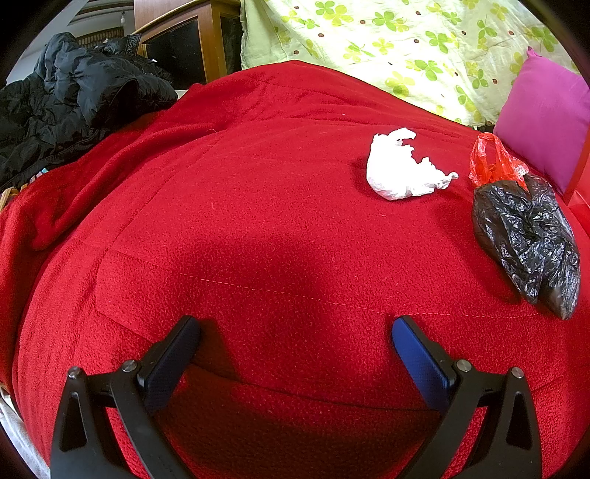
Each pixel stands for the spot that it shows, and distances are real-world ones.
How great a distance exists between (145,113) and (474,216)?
552 mm

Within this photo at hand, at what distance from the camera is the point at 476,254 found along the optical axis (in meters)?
0.125

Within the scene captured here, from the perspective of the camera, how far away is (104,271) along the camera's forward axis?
126 millimetres

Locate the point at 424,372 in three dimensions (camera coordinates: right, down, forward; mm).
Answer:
(51, 47, 69)

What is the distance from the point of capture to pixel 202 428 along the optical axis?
0.235 ft

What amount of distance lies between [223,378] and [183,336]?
2.7 cm

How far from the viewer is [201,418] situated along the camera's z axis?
0.075 meters

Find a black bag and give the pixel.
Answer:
(527,236)

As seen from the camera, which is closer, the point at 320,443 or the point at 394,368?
the point at 320,443

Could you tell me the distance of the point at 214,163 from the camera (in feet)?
0.715

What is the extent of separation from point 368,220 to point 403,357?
9.6 centimetres

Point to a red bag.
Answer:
[490,162]

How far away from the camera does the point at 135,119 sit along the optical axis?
0.312 m

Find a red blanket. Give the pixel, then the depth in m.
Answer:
(258, 221), 0.152 m

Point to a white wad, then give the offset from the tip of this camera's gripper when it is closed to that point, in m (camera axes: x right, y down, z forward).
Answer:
[402, 173], offset (0.082, -0.094, 0.019)

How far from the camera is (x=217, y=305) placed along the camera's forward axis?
112mm

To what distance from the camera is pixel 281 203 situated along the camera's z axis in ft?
0.538

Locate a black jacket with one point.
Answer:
(74, 96)

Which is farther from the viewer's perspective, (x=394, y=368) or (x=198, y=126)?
(x=198, y=126)

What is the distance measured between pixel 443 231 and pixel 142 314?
0.210m

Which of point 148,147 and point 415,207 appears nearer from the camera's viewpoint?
point 415,207

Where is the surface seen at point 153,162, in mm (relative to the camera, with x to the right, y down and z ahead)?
(-192, -124, 249)

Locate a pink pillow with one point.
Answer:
(546, 122)
